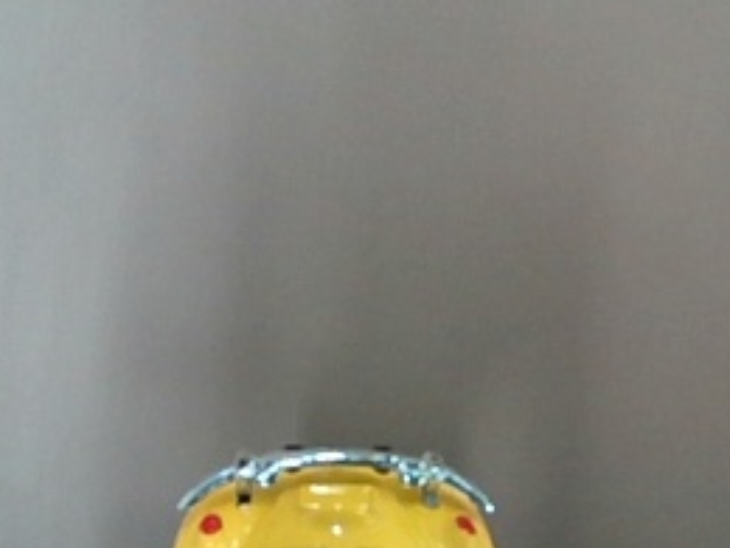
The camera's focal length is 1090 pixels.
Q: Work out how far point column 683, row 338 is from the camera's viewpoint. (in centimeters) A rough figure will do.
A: 35 centimeters
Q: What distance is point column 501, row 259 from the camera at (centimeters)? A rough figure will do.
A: 33 centimeters
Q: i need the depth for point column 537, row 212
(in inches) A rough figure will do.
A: 13 inches
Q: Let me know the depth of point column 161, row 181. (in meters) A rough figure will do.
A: 0.31 meters
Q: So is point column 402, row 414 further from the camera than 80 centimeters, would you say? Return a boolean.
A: false
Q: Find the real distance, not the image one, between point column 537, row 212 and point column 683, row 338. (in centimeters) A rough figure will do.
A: 6 centimeters
